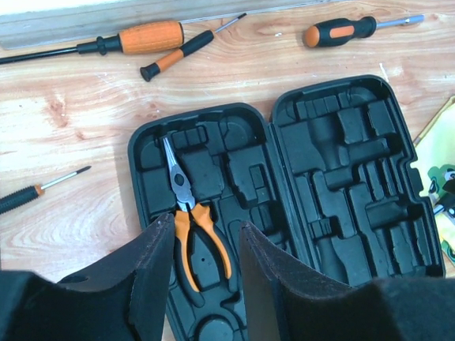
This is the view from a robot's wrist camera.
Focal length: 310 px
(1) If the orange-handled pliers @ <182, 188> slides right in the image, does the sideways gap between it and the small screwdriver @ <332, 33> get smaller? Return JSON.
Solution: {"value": "yes"}
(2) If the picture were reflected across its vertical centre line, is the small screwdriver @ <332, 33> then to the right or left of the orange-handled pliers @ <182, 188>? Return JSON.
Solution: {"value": "left"}
